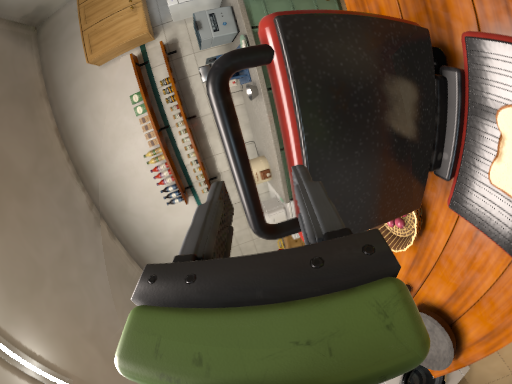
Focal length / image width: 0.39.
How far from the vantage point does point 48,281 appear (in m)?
0.77

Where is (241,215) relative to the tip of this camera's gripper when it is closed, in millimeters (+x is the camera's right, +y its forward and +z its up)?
(-172, 2147, -275)

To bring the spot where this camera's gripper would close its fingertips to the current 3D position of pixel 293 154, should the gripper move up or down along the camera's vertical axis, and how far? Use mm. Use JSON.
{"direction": "up", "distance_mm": 37}

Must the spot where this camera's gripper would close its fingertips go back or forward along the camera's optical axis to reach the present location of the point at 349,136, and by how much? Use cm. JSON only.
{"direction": "forward", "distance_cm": 3.0}

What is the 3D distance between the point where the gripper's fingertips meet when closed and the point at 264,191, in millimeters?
2088

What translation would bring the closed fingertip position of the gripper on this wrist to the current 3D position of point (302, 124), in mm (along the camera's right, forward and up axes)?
(39, 21, 60)

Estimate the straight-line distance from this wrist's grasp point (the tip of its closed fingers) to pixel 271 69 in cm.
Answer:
11.5

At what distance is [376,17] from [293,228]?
0.888 feet

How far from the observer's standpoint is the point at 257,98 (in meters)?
1.29

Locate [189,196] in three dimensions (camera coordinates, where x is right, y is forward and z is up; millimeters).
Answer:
(-702, 2026, -47)

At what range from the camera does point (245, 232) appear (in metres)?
2.43

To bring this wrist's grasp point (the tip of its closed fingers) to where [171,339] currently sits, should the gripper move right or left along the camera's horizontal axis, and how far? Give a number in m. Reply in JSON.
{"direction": "left", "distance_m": 0.028}

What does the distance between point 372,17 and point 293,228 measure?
267 mm

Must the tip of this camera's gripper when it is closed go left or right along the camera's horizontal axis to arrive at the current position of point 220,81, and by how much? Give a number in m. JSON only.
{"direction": "left", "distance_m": 0.035}

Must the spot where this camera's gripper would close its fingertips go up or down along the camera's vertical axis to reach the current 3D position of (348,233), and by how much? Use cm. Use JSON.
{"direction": "down", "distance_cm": 1.9}

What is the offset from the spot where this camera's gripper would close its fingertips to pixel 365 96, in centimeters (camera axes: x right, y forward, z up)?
(10.6, 1.0, 9.3)

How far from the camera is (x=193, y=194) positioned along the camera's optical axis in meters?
2.02

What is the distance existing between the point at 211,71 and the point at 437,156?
0.32 meters

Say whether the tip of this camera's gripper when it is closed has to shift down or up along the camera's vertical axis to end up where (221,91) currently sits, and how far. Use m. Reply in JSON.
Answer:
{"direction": "up", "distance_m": 0.087}

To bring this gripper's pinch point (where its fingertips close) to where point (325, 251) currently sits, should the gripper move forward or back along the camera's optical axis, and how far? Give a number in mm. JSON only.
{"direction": "back", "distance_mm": 93}
